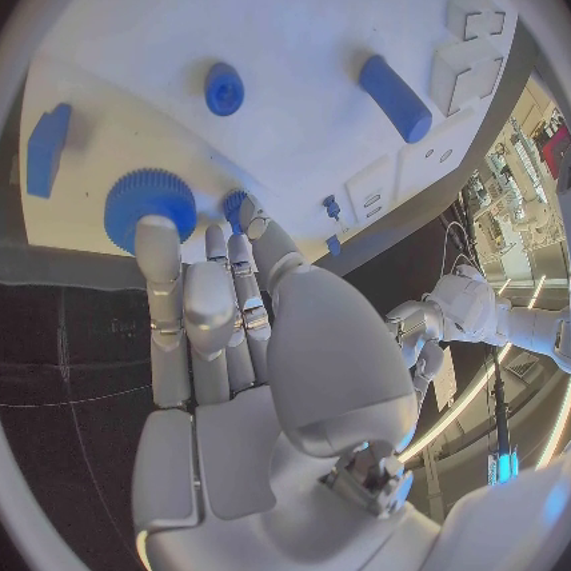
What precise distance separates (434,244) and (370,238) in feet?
1.906

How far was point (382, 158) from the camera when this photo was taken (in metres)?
0.143

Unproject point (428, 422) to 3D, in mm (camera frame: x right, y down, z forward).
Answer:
(943, 739, 840)

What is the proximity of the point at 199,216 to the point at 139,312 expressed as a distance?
2.155 ft

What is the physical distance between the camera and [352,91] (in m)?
0.074

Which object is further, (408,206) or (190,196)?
(408,206)

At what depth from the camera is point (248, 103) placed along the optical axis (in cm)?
6.8

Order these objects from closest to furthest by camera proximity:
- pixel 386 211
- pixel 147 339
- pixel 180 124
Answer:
pixel 180 124 < pixel 386 211 < pixel 147 339

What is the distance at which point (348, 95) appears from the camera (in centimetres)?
7.6

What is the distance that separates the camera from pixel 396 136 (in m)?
0.118

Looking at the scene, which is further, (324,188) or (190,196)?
(324,188)

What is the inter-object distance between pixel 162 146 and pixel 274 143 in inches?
2.59

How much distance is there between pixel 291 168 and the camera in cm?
12.5

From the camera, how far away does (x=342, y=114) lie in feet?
0.292

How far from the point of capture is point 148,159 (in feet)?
0.229

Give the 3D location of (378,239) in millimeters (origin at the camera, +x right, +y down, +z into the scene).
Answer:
(246, -97, 435)

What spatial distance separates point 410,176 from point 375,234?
0.195 meters

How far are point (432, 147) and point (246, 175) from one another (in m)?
0.207

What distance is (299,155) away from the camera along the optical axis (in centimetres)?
11.6

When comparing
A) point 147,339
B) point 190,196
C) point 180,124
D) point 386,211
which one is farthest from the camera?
point 147,339

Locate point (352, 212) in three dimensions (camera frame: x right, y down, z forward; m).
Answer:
(0.096, -0.083, 0.238)

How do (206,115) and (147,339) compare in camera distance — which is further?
(147,339)

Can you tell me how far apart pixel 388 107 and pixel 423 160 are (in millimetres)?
173
